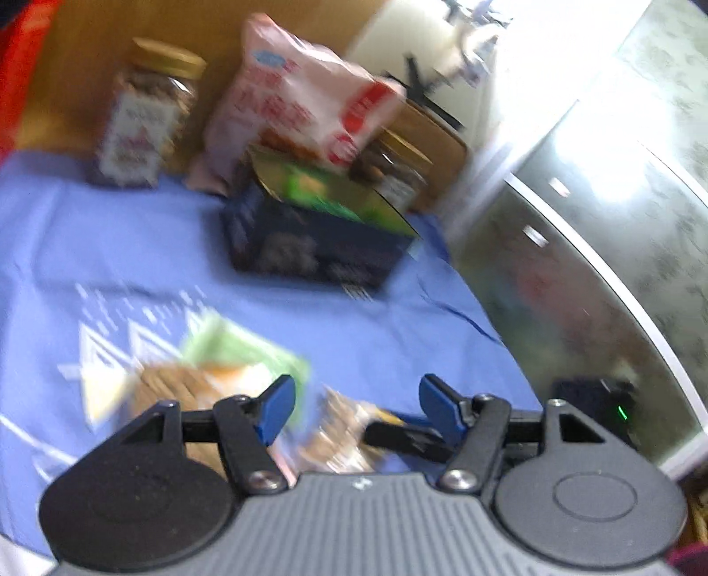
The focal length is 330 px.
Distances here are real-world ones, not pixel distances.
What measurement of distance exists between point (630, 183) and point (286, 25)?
0.652 metres

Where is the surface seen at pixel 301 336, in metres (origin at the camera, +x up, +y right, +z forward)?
(-0.029, -0.051, 0.277)

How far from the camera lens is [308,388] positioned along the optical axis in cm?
24.5

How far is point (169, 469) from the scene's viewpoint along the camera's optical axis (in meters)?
0.056

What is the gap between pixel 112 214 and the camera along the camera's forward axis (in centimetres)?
23.7

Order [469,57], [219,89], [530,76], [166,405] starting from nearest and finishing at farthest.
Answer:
[166,405]
[219,89]
[469,57]
[530,76]

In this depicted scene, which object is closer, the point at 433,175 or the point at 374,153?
the point at 374,153

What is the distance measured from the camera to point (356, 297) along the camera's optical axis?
0.359 metres

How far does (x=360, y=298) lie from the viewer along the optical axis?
36.3 centimetres

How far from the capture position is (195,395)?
16.2 centimetres

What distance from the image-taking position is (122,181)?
0.266 metres

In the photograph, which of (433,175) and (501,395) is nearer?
(501,395)

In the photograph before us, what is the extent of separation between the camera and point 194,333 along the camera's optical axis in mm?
215

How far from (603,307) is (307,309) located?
0.549 m

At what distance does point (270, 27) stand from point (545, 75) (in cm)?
63.0

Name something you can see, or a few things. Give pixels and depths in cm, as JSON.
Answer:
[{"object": "nut packet", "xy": [340, 429], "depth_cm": 21.7}, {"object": "green cracker packet", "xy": [230, 363], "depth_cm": 18.7}, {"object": "grey cabinet", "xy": [597, 265], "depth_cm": 51.3}, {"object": "blue cloth", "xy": [132, 247], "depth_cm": 22.8}, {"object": "pink snack bag", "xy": [300, 102], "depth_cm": 33.7}, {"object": "dark tin", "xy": [309, 239], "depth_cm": 30.8}]

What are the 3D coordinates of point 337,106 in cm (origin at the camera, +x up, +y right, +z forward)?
(25.4, -3.0, 37.2)

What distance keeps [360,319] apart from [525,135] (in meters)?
0.587
